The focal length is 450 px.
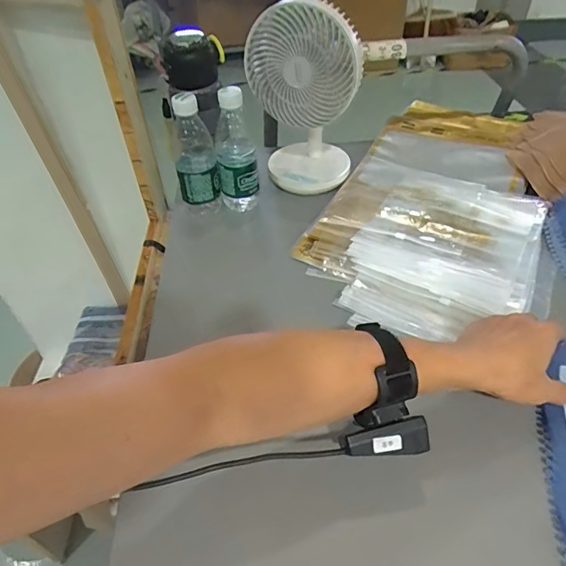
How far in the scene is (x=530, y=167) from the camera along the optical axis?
0.678 metres

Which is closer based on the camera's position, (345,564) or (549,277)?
(345,564)

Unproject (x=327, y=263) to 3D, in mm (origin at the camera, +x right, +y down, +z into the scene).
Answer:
(59, -26, 591)

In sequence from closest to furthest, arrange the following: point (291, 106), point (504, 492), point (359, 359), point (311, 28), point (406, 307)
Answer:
point (359, 359) < point (504, 492) < point (406, 307) < point (311, 28) < point (291, 106)

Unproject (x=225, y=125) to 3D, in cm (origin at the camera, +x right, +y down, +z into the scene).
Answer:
(-8.0, -21.8, 61.8)

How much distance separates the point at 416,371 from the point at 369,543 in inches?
5.97

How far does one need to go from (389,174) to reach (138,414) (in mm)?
584

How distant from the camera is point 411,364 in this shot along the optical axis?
35.0cm

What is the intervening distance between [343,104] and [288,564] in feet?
1.764

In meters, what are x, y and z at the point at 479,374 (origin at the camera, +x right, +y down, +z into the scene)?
(0.164, 0.076, 0.372)

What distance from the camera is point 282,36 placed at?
22.18 inches

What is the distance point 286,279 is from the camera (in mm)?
606

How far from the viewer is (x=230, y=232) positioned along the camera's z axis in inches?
26.45

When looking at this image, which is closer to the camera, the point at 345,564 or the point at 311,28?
the point at 345,564

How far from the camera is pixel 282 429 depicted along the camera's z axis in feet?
1.059

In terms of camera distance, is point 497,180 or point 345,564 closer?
point 345,564

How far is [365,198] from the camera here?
0.667 meters

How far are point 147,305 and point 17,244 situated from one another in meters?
0.458

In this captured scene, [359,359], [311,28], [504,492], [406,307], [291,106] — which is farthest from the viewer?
[291,106]

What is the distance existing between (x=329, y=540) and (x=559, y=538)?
0.186m

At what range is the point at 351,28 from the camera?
565mm

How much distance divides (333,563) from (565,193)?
22.10 inches

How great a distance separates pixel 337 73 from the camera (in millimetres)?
574
